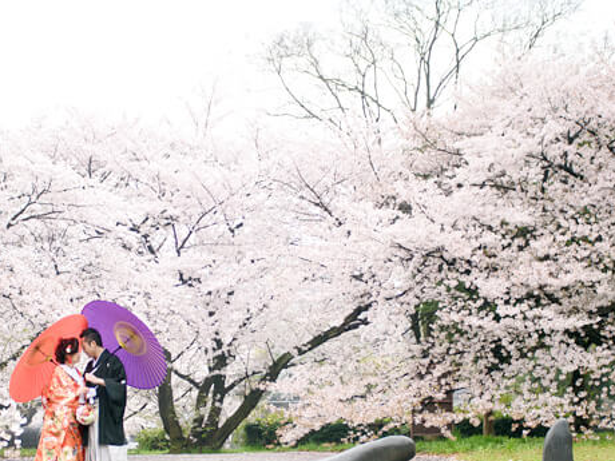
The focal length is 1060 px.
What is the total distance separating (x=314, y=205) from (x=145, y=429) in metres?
8.01

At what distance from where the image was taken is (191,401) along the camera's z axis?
28910 mm

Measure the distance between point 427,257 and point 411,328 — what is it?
7.86 ft

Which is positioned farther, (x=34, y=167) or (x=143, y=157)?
(x=143, y=157)

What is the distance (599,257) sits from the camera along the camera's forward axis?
69.7 ft

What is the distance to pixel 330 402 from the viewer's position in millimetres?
22941

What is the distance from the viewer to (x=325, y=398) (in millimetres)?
23050

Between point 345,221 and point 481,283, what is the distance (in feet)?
12.5

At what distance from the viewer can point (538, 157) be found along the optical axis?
74.6 ft

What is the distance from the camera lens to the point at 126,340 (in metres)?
13.2

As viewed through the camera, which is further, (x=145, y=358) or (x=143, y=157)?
(x=143, y=157)

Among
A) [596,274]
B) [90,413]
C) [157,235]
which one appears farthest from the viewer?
[157,235]

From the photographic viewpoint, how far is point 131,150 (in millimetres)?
25577

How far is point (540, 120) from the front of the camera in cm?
2304

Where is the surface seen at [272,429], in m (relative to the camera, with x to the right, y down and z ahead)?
(-0.88, 4.91, 25.81)

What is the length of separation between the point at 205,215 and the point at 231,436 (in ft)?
22.2

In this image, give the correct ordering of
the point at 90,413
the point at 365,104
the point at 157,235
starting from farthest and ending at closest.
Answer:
the point at 365,104, the point at 157,235, the point at 90,413

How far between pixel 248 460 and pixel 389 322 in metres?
6.43

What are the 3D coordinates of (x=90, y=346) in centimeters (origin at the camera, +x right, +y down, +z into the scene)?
(-271, 145, 1304)

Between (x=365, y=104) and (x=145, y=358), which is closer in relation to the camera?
(x=145, y=358)

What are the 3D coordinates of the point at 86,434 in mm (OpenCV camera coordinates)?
(-2686, 2482, 12620)

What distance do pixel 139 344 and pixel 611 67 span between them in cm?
1377

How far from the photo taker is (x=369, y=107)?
3141 cm
